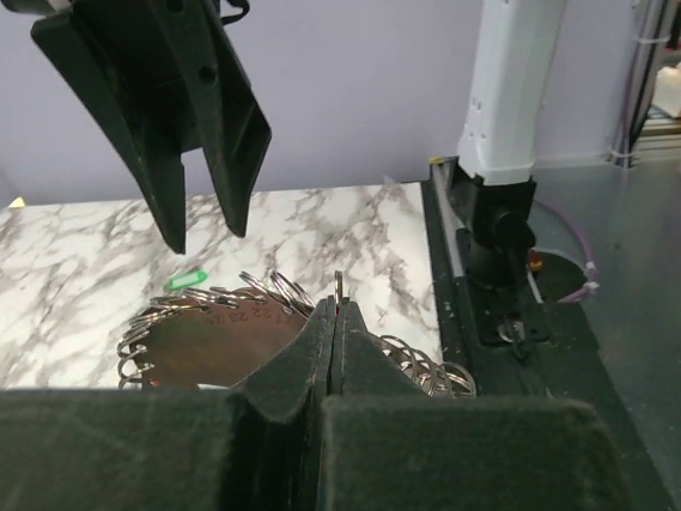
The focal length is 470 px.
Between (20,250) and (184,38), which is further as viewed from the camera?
(20,250)

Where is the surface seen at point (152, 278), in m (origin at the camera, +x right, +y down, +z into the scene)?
(-0.244, 0.030, 0.618)

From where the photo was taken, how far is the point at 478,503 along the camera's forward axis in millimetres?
29

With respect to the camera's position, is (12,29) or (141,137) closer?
(141,137)

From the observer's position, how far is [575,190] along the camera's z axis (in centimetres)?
67.1

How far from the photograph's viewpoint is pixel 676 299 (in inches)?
19.04

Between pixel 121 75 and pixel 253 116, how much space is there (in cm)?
7.0

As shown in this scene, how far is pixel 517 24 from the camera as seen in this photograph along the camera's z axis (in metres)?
0.349

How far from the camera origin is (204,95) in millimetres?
234

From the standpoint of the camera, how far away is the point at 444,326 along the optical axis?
50.2cm

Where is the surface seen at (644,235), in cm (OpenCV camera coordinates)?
(38.6, -2.6, 57.5)

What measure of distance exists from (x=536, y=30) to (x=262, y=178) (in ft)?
1.810

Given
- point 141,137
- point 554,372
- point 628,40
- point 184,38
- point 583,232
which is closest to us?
point 184,38

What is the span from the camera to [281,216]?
27.85 inches

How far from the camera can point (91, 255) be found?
0.678m

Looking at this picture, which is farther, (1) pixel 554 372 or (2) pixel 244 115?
(1) pixel 554 372

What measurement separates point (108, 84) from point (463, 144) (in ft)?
1.046

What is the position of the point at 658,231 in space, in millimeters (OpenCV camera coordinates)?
(406, -30, 576)

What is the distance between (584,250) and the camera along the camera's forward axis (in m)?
0.560

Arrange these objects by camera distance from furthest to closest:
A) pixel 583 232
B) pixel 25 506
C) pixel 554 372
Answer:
pixel 583 232
pixel 554 372
pixel 25 506

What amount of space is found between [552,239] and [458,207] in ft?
0.619

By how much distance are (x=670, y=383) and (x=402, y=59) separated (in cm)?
53.4
